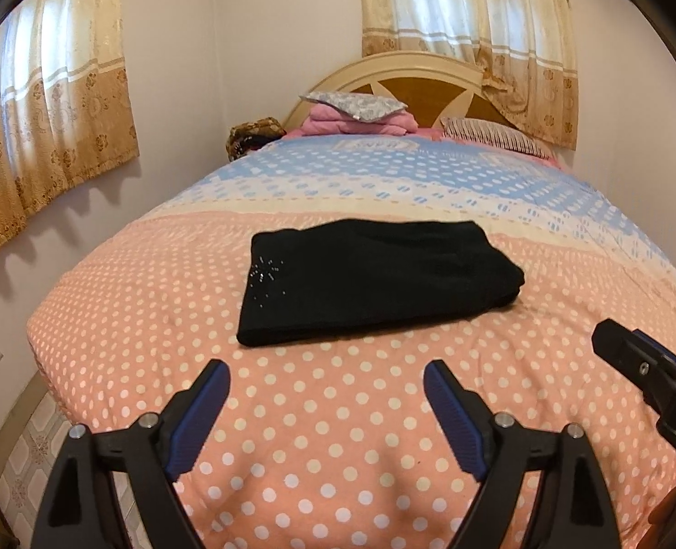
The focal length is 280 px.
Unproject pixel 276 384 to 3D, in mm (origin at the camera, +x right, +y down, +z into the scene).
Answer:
(-47, 85, 199)

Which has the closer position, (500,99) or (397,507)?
(397,507)

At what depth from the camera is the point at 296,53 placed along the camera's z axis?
146.1 cm

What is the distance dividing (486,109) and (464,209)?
148.2cm

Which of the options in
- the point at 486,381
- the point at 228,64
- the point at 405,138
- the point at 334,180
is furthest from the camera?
the point at 228,64

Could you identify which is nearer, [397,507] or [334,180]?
[397,507]

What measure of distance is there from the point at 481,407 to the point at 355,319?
160 mm

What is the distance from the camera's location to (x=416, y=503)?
0.123 m

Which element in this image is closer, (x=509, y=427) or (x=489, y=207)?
(x=509, y=427)

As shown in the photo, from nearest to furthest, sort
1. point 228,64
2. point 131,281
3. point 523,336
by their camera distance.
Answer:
1. point 523,336
2. point 131,281
3. point 228,64

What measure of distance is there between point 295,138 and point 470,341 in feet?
4.334

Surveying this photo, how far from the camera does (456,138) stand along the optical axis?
124.5cm

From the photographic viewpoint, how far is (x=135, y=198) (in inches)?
46.36

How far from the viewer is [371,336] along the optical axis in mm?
237

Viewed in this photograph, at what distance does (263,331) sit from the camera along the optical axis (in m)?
0.223

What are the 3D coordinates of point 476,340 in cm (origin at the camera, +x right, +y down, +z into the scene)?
(12.8, 5.9, 22.9)

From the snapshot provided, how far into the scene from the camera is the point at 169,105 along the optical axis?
1.229 metres

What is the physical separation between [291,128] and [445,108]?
1.047 meters

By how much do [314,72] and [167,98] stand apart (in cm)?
96.8

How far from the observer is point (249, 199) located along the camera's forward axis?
535 millimetres

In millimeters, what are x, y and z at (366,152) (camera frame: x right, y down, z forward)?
(99, -409, 871)

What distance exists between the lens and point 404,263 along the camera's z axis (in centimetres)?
28.5

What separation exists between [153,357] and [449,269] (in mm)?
312
